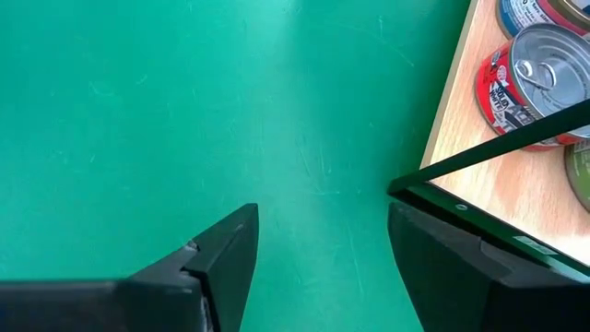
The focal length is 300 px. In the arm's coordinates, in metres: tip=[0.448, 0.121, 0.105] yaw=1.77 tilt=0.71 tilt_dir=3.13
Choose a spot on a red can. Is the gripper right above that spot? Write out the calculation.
Red can: at (529, 83)
Spot straight below the gripper: (285, 240)
Offset right in the picture ≈ 0.143 m
Offset up in the picture ≈ 0.091 m
Picture right, in the arm's axes = (cos(yaw), sin(yaw)) = (cos(1.77), sin(1.77)) = (-0.198, 0.980)
Picture up, in the arm's axes = (-sin(yaw), cos(yaw)) = (-0.980, -0.198)
Move = offset right × picture right + offset up × picture up = 0.143 × (-0.198, 0.980) + 0.091 × (-0.980, -0.198) = (-0.117, 0.122) m
Target = tip + move = (0.448, 0.121) + (-0.117, 0.122) = (0.331, 0.243) m
Distance to move = √((-0.117)² + 0.122²) = 0.169 m
Lined up (within 0.02 m)? 0.169 ≥ 0.02, so no
